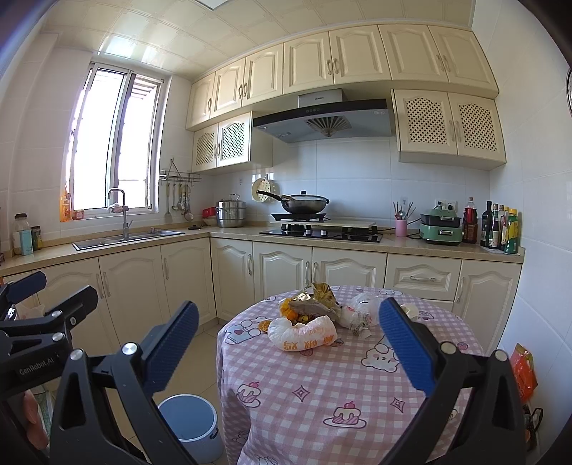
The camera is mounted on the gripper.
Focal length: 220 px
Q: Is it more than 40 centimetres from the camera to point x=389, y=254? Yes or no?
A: yes
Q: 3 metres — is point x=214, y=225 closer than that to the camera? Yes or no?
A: yes
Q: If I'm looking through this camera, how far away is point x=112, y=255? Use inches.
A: 35.7 inches
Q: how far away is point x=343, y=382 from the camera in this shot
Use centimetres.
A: 28.5 centimetres
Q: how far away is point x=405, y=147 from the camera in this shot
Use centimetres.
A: 110.9 centimetres
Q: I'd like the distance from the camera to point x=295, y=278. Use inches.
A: 50.4 inches
